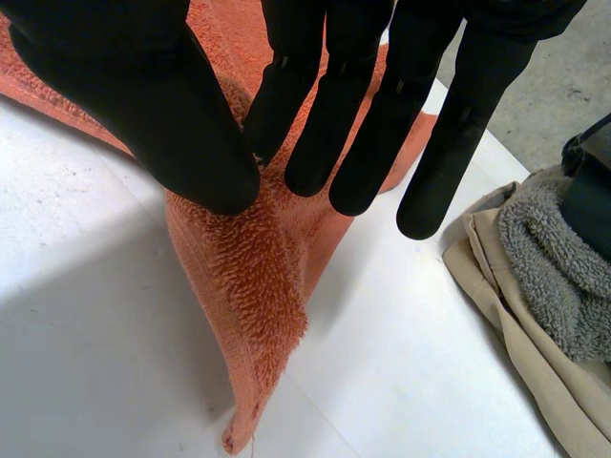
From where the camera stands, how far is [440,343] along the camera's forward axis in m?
0.213

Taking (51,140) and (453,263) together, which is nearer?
(51,140)

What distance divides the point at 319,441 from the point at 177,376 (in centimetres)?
6.1

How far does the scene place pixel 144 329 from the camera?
132 mm

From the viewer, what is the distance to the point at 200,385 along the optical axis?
0.132 metres

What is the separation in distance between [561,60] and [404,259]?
0.441 meters

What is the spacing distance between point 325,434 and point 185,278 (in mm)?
83

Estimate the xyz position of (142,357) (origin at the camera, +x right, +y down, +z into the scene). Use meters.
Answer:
(-0.054, 0.045, 0.127)

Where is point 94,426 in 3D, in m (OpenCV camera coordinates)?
(-0.062, 0.060, 0.111)

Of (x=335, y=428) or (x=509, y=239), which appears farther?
(x=509, y=239)

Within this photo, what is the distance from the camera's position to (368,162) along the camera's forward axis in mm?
127

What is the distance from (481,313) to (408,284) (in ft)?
0.217

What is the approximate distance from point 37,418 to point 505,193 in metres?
0.385

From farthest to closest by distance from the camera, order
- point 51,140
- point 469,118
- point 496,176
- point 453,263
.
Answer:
point 496,176 > point 453,263 > point 51,140 > point 469,118

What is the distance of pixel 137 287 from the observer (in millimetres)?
137

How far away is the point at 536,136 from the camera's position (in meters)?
0.539

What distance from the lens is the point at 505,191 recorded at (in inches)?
14.39

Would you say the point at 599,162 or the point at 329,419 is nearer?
the point at 329,419

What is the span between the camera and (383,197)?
10.70 inches

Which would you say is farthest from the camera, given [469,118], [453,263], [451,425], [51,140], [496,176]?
[496,176]

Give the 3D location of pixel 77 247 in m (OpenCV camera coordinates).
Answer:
(-0.080, 0.008, 0.133)

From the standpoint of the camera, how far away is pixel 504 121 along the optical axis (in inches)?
21.75

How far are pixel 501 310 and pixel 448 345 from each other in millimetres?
44
